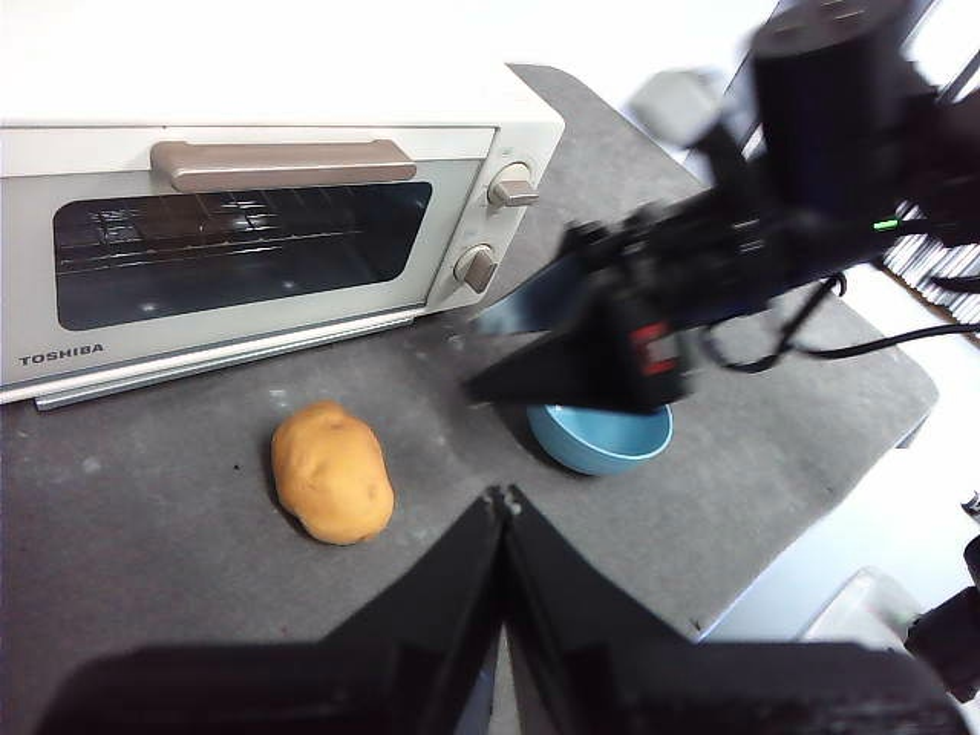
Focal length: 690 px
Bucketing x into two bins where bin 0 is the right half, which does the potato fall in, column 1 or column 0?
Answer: Column 1
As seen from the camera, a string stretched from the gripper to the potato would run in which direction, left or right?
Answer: Left
